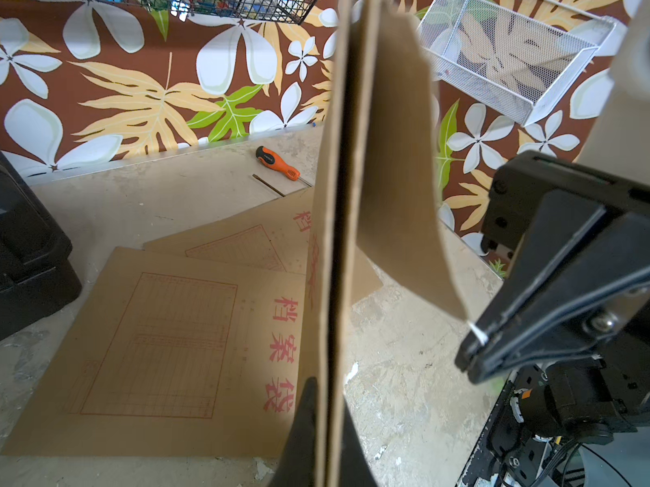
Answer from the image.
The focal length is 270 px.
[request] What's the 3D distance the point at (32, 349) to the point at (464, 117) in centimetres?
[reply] 84.4cm.
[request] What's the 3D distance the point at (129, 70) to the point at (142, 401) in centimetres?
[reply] 47.7cm.
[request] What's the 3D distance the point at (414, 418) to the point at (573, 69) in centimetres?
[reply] 57.6cm.
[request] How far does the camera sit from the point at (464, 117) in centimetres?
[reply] 64.4cm.
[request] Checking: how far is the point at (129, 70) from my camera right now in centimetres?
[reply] 45.1cm.
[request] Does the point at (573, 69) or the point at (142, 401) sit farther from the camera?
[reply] The point at (573, 69).
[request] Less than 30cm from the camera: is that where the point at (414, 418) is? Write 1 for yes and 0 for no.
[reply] 0
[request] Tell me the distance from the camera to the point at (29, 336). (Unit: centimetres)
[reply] 32.5cm.
